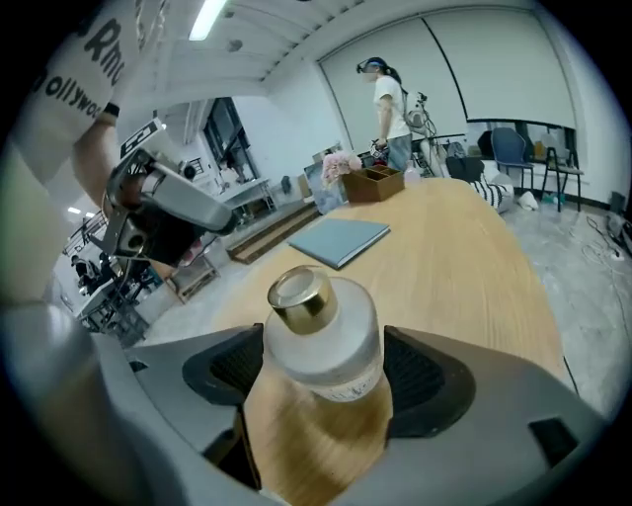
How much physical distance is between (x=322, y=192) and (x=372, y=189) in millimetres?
1924

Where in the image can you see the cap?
(299, 295)

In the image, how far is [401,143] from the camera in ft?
3.365

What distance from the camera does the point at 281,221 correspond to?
2.425 metres

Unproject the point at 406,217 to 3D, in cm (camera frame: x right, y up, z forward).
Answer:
(20.3, 8.2, 31.6)

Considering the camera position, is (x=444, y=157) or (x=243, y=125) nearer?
(x=444, y=157)

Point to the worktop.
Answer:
(464, 267)

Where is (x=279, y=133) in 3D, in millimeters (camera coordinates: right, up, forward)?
(-838, 2513, 2603)

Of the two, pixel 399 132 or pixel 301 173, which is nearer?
pixel 399 132

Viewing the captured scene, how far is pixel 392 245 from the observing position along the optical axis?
242mm

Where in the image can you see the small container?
[318, 332]

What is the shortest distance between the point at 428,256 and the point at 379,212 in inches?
9.30

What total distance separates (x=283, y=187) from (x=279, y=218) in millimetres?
1023

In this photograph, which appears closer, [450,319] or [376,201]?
[450,319]

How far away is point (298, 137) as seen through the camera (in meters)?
2.450

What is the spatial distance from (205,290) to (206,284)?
0.174m

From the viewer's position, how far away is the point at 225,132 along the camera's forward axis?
388.2cm

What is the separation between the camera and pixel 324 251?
10.82 inches

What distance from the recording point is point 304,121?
218.0 cm

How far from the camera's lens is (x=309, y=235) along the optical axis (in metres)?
0.369
